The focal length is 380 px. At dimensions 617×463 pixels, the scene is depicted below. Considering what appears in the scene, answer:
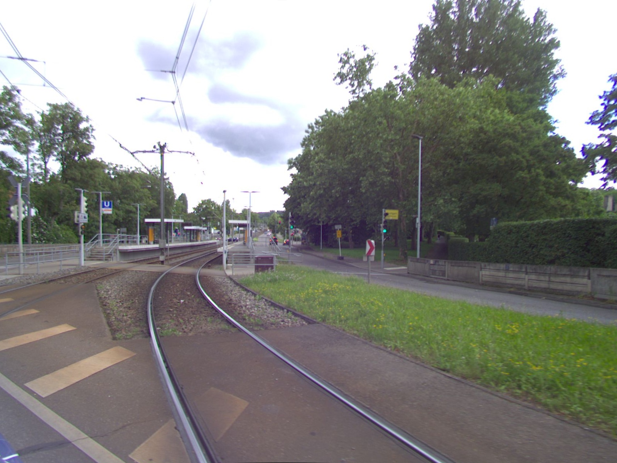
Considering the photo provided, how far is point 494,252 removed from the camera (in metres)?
21.5

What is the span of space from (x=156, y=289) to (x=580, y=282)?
42.4 feet

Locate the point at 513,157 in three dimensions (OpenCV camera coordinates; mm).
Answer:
(11770, -4141, 22974)

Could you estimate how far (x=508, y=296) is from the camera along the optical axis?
1370 centimetres

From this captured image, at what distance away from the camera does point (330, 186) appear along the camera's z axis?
92.3 feet

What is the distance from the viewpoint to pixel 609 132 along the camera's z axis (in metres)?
16.4

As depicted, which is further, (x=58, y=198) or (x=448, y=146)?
(x=58, y=198)

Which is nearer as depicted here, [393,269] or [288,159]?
[393,269]

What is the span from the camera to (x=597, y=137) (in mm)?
15692

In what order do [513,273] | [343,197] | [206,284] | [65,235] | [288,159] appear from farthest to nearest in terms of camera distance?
[288,159] > [65,235] > [343,197] > [513,273] > [206,284]

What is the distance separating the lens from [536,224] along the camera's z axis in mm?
18126

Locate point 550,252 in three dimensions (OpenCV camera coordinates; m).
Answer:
(10.32, 0.86, 17.14)

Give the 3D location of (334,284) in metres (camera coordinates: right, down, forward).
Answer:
(0.80, 1.59, 12.00)

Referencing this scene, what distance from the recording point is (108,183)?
61145mm

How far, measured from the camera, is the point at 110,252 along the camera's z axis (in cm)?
2703

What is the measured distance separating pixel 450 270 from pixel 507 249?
479cm

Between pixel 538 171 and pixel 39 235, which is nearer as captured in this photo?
pixel 538 171

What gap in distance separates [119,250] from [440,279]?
2337 centimetres

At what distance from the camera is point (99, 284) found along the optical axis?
40.3 feet

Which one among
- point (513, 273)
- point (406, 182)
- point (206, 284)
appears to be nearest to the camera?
point (206, 284)

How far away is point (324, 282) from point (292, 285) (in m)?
1.93

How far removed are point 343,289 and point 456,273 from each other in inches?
335

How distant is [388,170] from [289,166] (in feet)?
97.8
